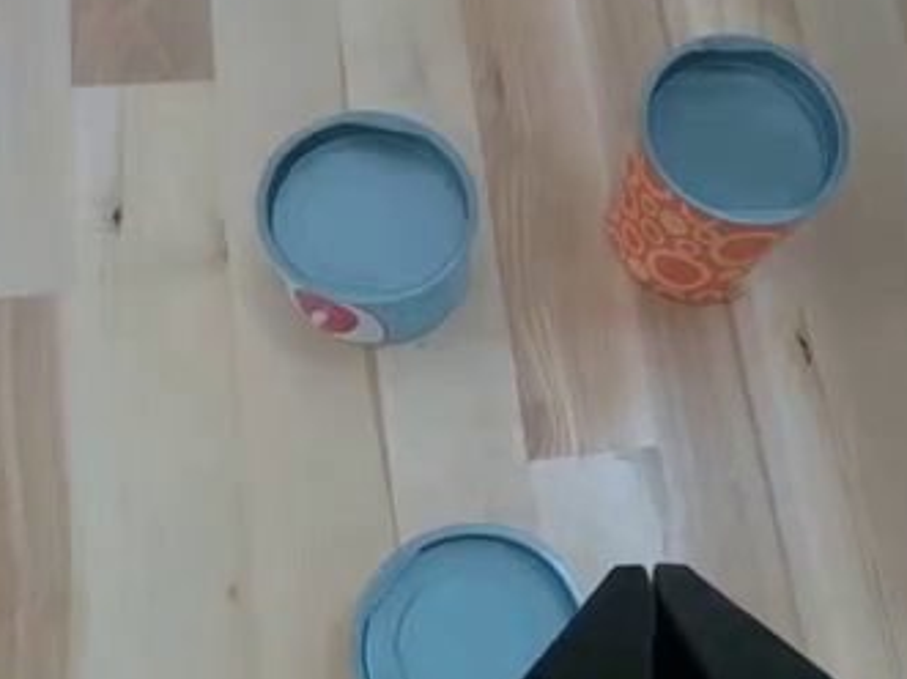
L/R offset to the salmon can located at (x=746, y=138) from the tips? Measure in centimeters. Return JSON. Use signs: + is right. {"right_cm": 4.4}
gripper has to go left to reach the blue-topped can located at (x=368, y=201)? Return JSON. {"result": true}
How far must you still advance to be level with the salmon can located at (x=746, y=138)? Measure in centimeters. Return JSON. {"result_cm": 19.1}
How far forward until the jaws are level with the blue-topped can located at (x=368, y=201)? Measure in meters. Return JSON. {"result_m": 0.187}
